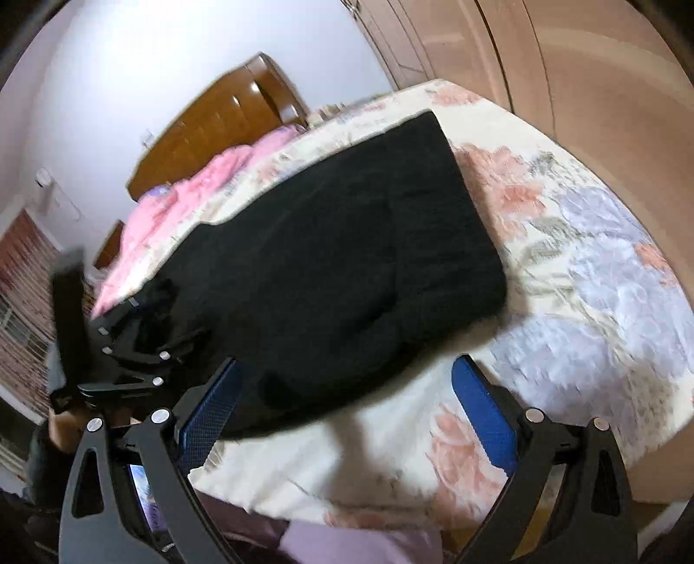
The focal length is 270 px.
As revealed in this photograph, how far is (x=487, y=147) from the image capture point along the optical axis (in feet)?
0.638

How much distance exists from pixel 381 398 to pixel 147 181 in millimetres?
2537

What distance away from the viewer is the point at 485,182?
17.2cm

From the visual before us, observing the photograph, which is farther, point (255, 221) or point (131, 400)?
point (255, 221)

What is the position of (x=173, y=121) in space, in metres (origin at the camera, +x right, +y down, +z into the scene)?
(-1.326, -1.254, 1.402)

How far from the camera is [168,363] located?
163 mm

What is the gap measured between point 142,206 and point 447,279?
7.226 feet

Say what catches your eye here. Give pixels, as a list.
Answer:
- bed [599, 278]
- pink blanket [187, 191]
- white wall [152, 65]
- black pants [338, 243]

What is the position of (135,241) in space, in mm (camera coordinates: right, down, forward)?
(-1249, -275, 1179)

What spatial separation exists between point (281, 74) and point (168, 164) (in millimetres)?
1109

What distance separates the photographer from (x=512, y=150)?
0.178 m

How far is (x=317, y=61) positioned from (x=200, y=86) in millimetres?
856

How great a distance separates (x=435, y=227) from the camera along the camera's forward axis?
12.5 centimetres

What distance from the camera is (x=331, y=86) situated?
1.382m

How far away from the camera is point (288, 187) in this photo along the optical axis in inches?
10.34

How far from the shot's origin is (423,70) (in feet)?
1.559

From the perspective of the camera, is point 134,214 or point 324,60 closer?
point 324,60

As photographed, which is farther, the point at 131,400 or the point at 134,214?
the point at 134,214
